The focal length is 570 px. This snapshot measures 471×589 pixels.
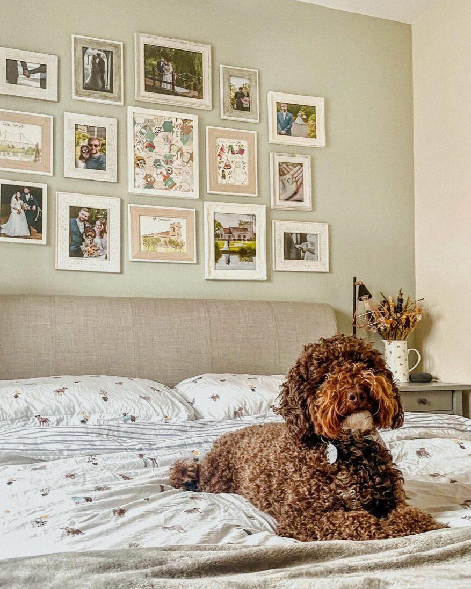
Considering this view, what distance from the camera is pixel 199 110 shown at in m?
3.32

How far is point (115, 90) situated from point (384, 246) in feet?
6.12

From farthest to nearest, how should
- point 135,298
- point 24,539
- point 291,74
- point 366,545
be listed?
point 291,74 → point 135,298 → point 24,539 → point 366,545

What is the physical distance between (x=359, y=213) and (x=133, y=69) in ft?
5.17

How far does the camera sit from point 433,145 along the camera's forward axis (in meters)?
3.55

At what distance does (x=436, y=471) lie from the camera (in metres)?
1.78

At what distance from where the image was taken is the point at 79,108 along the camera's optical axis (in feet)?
10.1

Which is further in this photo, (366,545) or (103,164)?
(103,164)

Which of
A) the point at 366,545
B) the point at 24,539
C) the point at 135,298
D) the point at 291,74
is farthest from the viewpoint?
the point at 291,74

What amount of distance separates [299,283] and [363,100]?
1271 millimetres

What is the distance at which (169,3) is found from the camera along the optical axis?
10.8 ft

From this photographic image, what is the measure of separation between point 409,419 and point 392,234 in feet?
5.12

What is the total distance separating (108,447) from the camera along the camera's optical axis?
6.42ft

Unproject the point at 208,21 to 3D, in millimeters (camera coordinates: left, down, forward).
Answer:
(157, -1595, 3365)

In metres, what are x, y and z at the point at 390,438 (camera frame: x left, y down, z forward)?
(-0.59, 0.55, 2.15)

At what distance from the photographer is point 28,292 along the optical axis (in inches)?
114

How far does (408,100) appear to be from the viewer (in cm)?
375

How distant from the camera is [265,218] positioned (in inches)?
132

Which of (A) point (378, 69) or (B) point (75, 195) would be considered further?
(A) point (378, 69)

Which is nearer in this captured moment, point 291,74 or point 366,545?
point 366,545

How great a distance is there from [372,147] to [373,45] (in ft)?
2.21

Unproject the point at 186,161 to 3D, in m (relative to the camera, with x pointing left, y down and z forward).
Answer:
(0.28, -0.75, 3.24)

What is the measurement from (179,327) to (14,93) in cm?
147
